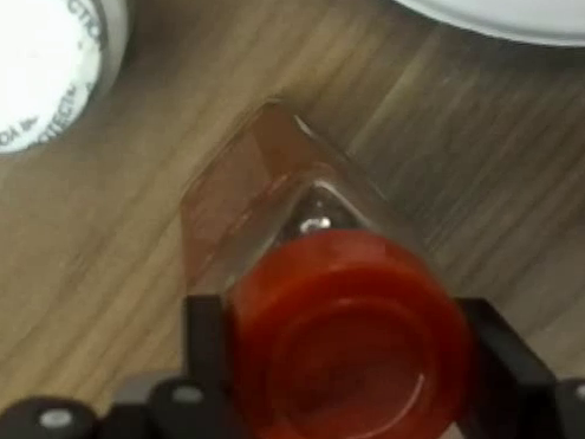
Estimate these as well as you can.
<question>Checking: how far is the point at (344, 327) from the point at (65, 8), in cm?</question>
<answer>Close to 7.3cm.</answer>
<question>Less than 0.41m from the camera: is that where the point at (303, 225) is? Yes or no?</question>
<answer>Yes.</answer>
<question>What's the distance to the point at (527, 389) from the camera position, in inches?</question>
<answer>Approximately 5.4in.</answer>
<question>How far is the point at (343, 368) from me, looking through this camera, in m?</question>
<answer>I'd estimate 0.149m.</answer>
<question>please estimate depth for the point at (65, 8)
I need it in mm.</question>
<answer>Somewhere near 148mm.</answer>
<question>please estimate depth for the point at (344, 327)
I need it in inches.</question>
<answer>Somewhere near 5.8in.</answer>
